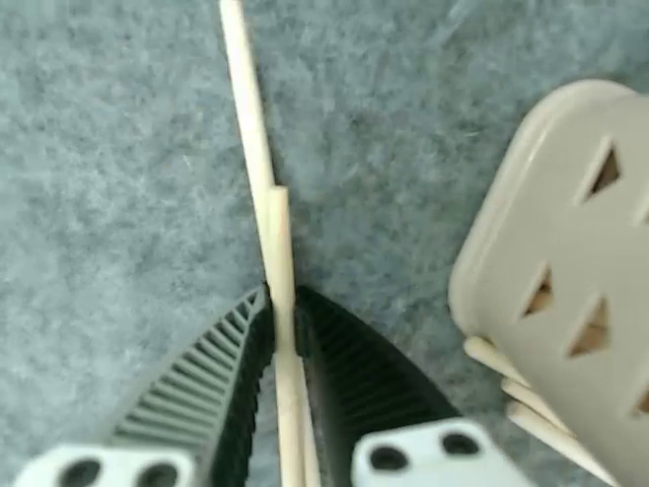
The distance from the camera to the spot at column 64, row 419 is 13.2 cm.
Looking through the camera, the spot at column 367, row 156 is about 11.4 cm away.
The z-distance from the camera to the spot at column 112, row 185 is 11.3 cm.
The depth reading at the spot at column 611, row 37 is 10.8 cm.
